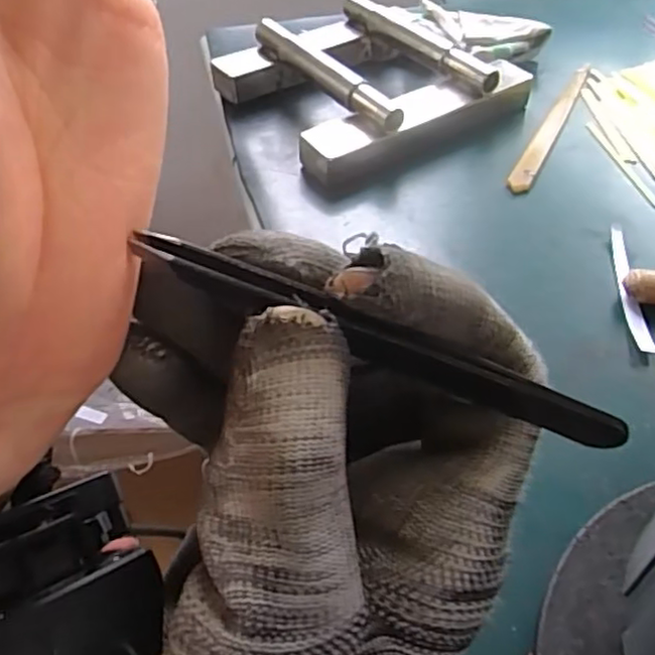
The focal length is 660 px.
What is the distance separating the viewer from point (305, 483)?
10.7cm

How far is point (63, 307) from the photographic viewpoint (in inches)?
4.14

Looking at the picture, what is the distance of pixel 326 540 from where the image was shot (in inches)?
4.26

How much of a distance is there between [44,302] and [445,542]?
8.0 cm

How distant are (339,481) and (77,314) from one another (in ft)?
0.168

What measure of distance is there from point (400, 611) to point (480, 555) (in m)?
0.018

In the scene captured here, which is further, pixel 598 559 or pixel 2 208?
pixel 598 559

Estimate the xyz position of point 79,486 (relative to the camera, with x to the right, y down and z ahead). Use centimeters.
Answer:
(-5.6, 3.6, 15.1)

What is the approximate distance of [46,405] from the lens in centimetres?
11.1

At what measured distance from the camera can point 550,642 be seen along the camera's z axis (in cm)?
24.5

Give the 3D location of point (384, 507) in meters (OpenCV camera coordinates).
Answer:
(0.011, 0.034, 0.127)

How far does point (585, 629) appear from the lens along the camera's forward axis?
247 millimetres

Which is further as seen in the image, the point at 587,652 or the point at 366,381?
the point at 587,652

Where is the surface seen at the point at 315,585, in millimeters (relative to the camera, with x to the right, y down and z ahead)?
(-2, 42, 107)

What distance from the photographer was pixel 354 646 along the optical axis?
0.111 meters

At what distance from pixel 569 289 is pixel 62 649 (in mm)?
341

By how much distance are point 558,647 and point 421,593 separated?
15.7cm

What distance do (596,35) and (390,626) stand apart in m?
0.687

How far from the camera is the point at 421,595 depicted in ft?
0.394

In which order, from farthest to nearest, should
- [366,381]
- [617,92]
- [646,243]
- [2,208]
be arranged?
[617,92]
[646,243]
[366,381]
[2,208]

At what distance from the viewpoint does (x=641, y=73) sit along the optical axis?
57.9 cm

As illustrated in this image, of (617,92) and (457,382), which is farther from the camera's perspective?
(617,92)

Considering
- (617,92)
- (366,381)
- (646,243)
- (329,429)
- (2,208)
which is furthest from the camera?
(617,92)
